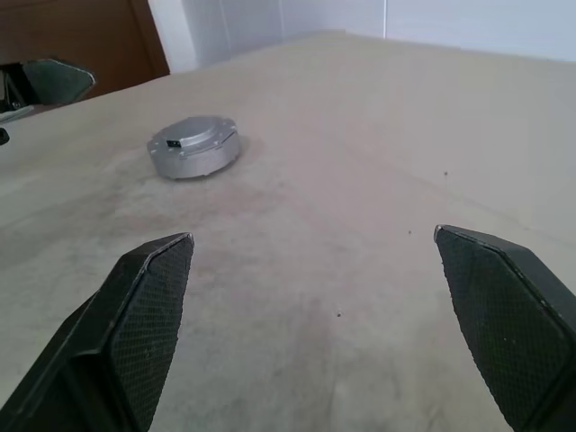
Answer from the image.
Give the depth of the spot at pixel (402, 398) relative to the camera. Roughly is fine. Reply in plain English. The distance between the lens and the spot at pixel (402, 398) is 16 centimeters.
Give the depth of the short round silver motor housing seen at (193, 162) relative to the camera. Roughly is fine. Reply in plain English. The distance between the lens and the short round silver motor housing seen at (193, 162) is 35 centimeters.
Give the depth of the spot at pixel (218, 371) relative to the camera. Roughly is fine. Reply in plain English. The distance between the lens and the spot at pixel (218, 371) is 19 centimeters.
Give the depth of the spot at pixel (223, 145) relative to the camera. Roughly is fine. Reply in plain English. The distance between the lens and the spot at pixel (223, 145) is 35 centimeters.
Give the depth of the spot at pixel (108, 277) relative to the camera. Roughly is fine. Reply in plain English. The distance between the lens and the spot at pixel (108, 277) is 7 centimeters.
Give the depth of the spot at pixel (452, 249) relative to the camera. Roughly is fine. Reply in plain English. The distance between the lens and the spot at pixel (452, 249) is 9 centimeters.
